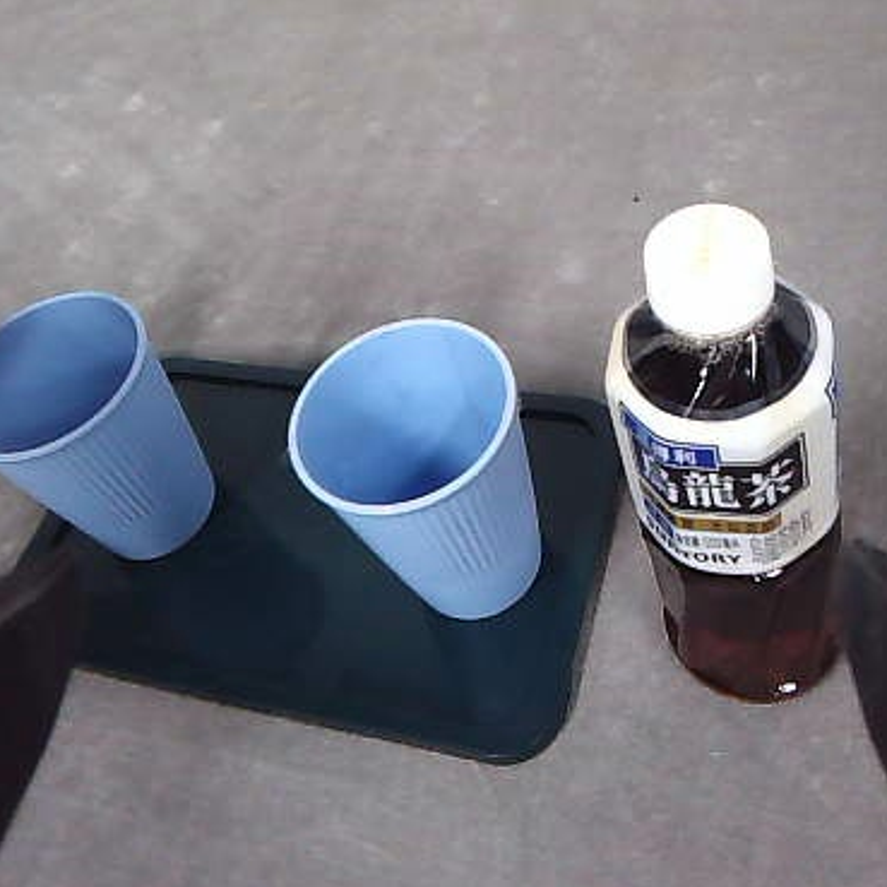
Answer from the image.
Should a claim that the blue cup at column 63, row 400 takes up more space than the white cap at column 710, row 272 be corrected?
no
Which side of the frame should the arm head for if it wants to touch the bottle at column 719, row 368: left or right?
right
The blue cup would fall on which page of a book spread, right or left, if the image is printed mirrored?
right
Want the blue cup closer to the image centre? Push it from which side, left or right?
left
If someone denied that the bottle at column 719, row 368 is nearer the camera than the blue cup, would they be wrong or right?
wrong
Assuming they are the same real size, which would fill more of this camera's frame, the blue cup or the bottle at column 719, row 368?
the bottle
